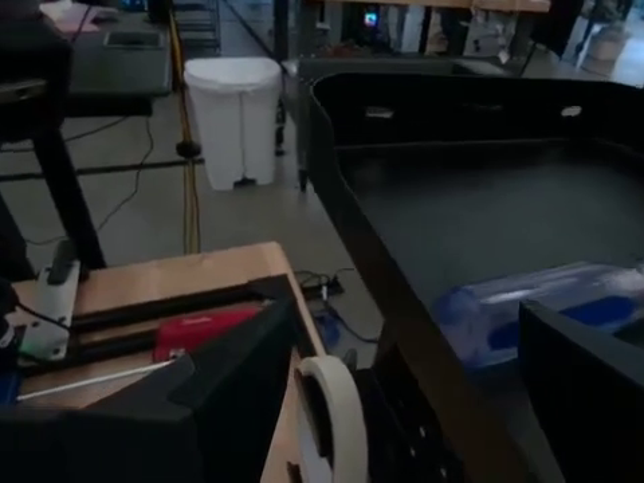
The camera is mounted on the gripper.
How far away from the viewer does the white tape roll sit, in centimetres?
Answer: approx. 28.9 cm
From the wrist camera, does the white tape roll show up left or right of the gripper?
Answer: left
